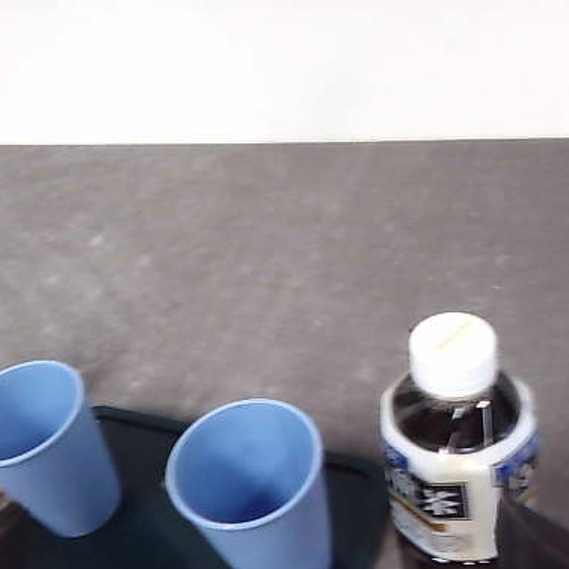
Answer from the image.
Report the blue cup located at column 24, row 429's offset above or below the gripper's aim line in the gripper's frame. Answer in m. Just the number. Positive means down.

0.137

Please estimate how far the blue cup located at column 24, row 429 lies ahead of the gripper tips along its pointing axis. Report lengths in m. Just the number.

0.307

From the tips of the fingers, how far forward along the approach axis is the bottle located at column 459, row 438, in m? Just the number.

0.126

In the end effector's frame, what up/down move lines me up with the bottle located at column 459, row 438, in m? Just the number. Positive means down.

0.049

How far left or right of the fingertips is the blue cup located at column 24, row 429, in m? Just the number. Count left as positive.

0.160

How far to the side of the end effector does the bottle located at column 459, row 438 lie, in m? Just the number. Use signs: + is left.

-0.074

